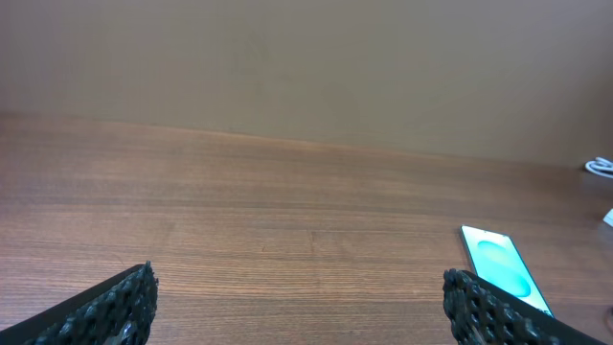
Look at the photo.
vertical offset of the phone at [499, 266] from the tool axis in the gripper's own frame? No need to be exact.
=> Move the gripper 19 cm down.
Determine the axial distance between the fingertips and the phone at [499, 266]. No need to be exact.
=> 22 cm along the approach axis.
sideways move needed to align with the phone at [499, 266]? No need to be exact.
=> I'd say 23 cm to the right.
